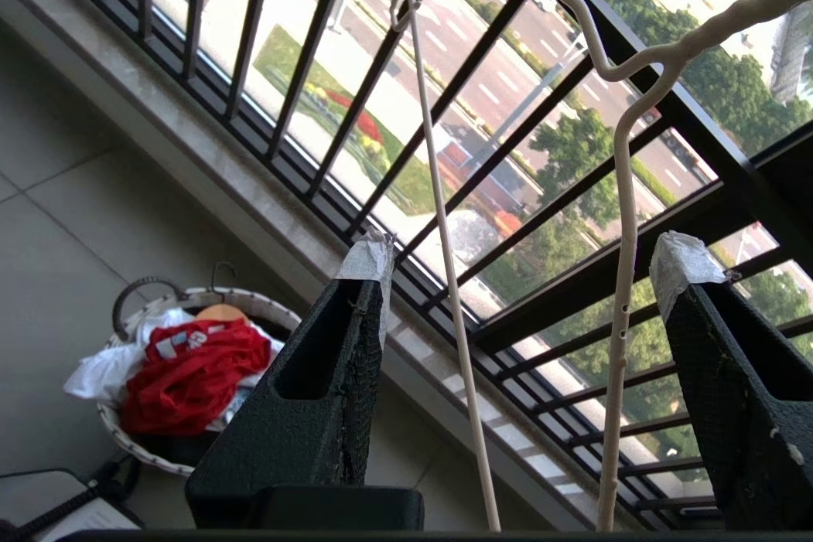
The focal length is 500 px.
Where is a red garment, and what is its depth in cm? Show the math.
Pixel: (181, 390)
Edges: (195, 321), (195, 434)
Span in the image = 434 - 321 = 113 px
Physical span: about 18.2 cm
Distance = focal length * physical span / span in the image = 500 * 18.2 / 113 = 80.5 cm
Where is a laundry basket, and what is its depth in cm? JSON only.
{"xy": [270, 315], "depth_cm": 92.2}
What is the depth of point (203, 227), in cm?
116.5
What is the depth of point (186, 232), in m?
1.147
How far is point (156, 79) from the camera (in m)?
1.058
